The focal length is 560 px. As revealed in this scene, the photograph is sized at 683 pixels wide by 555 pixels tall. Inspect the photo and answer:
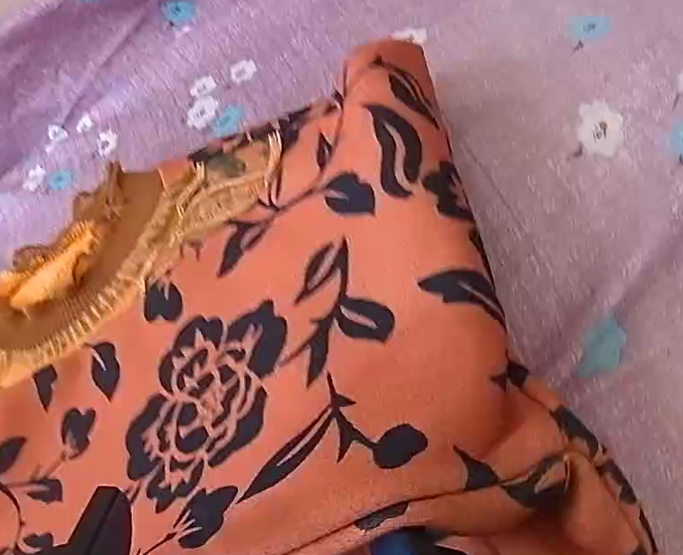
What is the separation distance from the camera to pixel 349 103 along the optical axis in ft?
0.658

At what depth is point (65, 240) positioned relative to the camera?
293 millimetres

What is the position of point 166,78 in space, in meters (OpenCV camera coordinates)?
(-0.116, -0.143, 0.360)

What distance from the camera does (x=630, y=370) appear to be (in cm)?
14.9

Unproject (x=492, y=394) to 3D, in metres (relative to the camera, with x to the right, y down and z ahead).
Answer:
(0.036, 0.026, 0.125)

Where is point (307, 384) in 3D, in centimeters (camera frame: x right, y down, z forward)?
(-1.0, 3.0, 15.5)

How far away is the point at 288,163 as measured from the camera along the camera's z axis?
24.7 cm

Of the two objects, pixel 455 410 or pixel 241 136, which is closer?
pixel 455 410

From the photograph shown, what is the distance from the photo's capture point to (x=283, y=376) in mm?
163

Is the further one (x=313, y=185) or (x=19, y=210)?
(x=19, y=210)

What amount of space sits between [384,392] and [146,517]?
9.2 cm

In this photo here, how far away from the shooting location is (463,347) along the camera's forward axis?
13.3 centimetres

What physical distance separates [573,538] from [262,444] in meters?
0.088

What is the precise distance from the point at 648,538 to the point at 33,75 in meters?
0.503

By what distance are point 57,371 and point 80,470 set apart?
0.184 feet

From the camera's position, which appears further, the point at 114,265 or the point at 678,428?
the point at 114,265

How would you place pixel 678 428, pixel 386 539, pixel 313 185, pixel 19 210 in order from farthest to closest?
pixel 19 210 > pixel 313 185 > pixel 678 428 > pixel 386 539

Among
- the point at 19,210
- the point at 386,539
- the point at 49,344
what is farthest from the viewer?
the point at 19,210

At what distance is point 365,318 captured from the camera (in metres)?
0.156

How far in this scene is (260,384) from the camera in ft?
0.552

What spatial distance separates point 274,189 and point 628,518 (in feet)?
0.606

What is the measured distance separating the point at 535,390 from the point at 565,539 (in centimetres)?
3.8

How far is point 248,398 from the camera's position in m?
0.168
